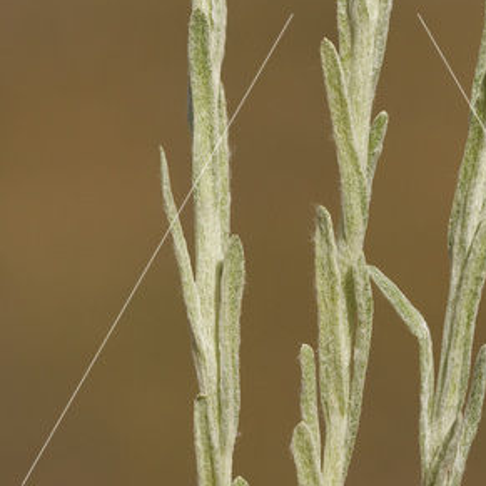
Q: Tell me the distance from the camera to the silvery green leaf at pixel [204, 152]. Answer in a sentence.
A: The distance between the camera and the silvery green leaf at pixel [204, 152] comes out to 10.1 inches.
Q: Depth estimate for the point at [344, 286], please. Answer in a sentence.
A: In camera coordinates, the point at [344, 286] has a depth of 10.1 inches.
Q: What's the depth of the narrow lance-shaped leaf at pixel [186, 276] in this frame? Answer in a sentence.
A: The narrow lance-shaped leaf at pixel [186, 276] is at a depth of 10.1 inches.
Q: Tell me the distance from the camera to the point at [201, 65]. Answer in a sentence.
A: From where the picture was taken, the point at [201, 65] is about 10.1 inches away.
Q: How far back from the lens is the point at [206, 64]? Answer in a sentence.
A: The distance between the lens and the point at [206, 64] is 10.1 inches.
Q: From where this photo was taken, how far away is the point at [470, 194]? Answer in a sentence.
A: From the viewpoint of this photo, the point at [470, 194] is 10.1 inches away.
